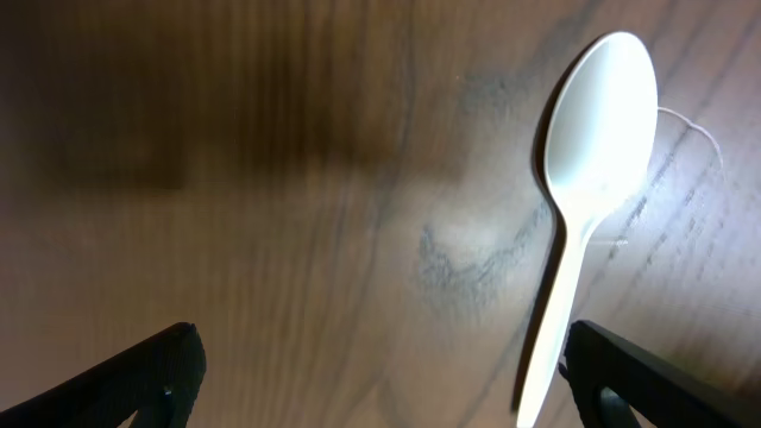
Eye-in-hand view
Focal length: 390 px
The white spoon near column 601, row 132, left of the hand or right of it?
right
what's the forward distance to the white spoon from the fingertips along the gripper's axis
Use cm. A rough figure will do.
6 centimetres
From the hand camera, give the white spoon's vertical offset from the gripper centerline. Use cm. A rough figure will do.
4 centimetres up
